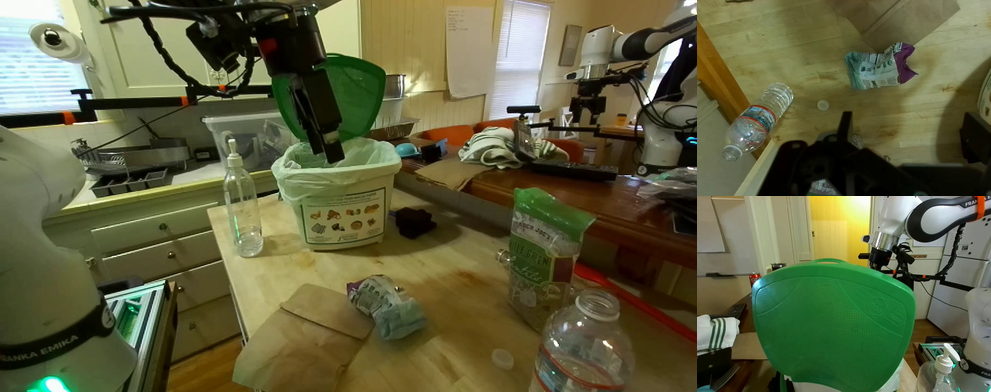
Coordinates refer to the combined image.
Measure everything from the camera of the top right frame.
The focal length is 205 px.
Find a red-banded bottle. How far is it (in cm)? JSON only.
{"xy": [757, 122], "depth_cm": 36.7}
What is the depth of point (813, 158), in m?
0.11
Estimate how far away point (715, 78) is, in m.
1.57
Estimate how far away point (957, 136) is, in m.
0.53
